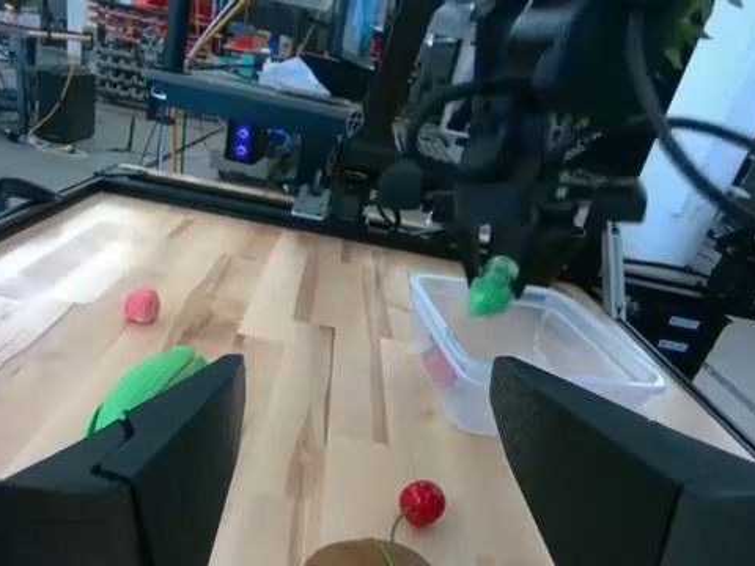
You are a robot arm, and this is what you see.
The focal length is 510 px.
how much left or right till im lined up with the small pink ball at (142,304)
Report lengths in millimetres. 168 left
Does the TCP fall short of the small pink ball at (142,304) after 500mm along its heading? no
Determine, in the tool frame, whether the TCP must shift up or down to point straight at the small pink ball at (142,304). down
